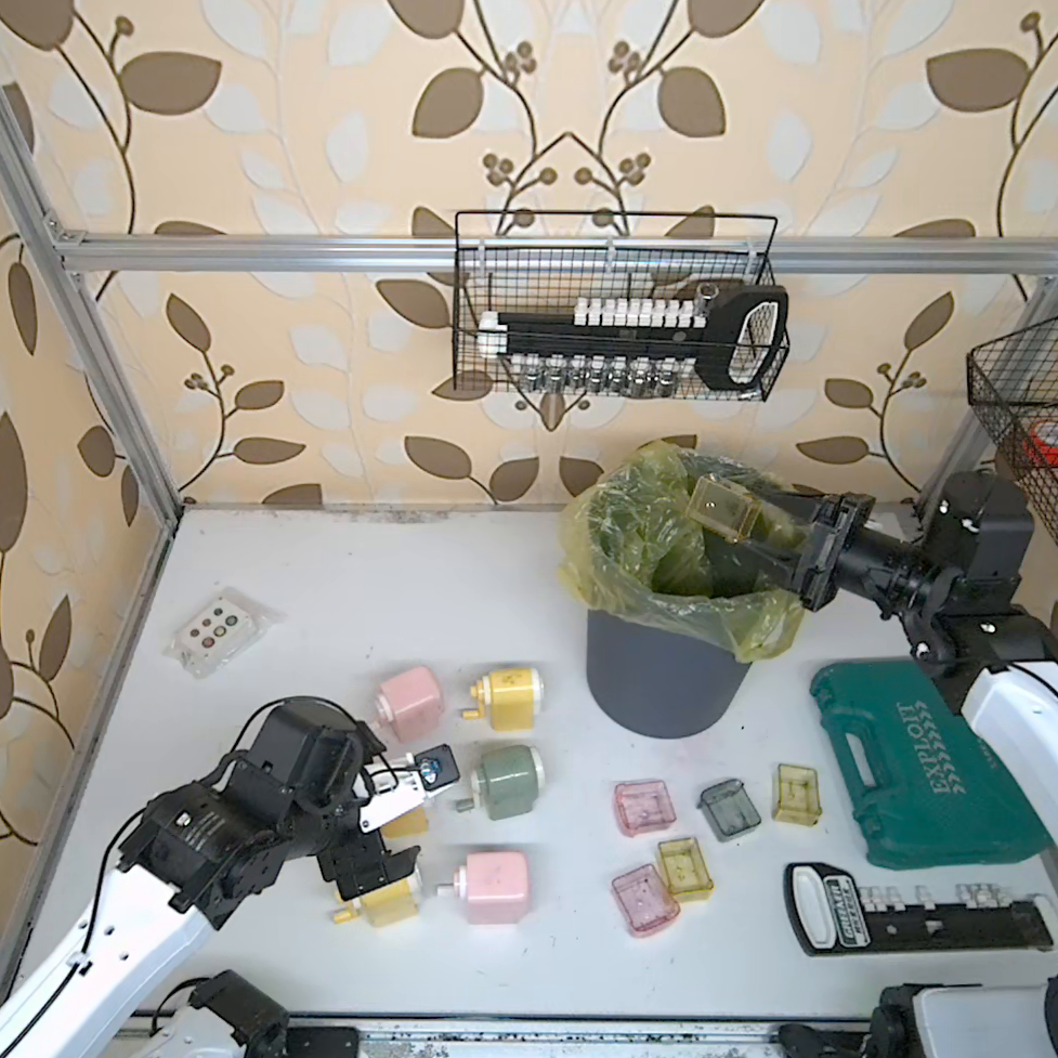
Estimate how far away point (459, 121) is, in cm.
83.6
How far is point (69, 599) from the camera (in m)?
1.01
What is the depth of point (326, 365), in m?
1.07
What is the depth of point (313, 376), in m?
1.08
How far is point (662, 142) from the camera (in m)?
0.85
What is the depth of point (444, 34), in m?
0.78
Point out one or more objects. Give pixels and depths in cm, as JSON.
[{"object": "socket set in basket", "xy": [735, 338], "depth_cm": 85.4}, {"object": "white button box in bag", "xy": [223, 624], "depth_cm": 105.1}, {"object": "grey trash bin", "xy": [651, 681], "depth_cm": 98.1}, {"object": "red tape roll", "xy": [1050, 444], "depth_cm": 81.8}]
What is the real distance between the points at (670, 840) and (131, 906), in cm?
59.9
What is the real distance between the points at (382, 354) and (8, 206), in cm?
43.8
